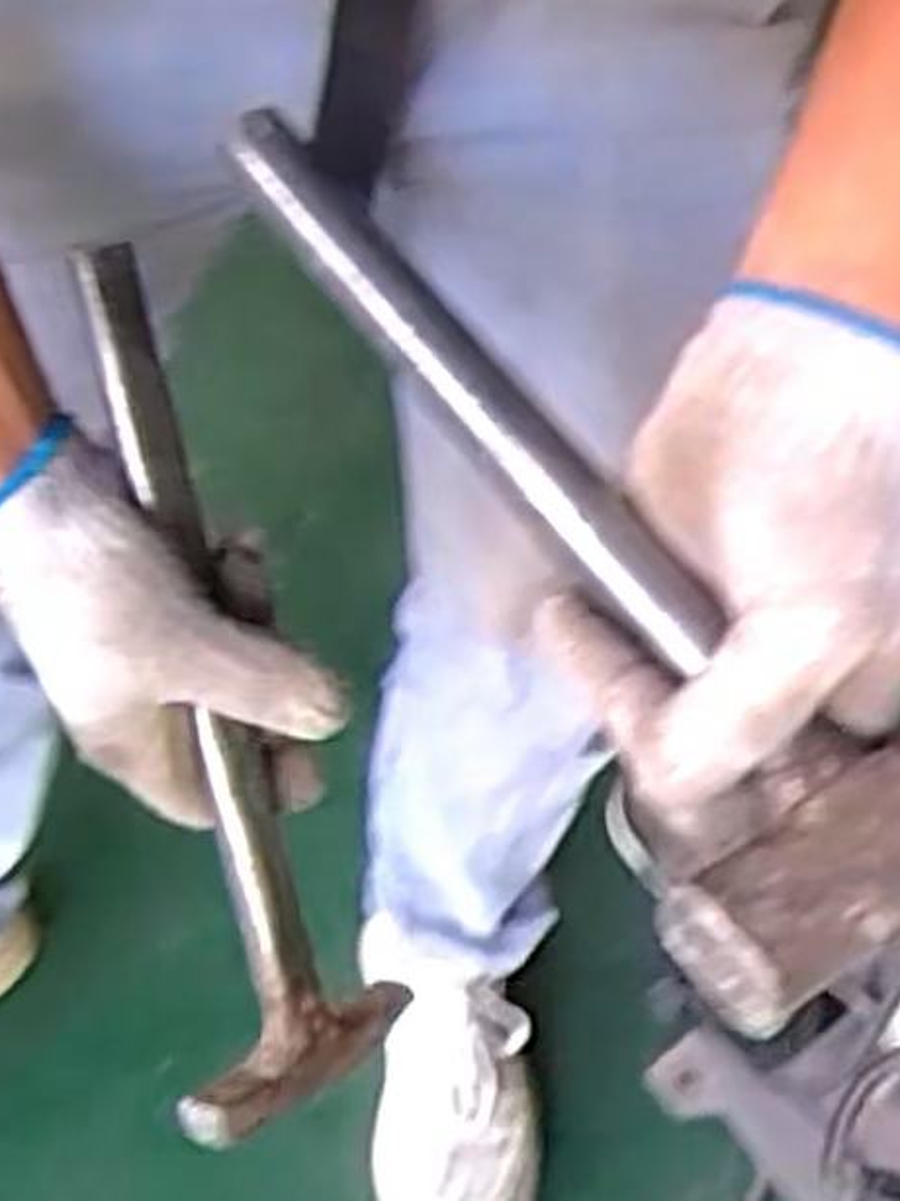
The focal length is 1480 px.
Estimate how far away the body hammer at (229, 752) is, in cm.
50.1
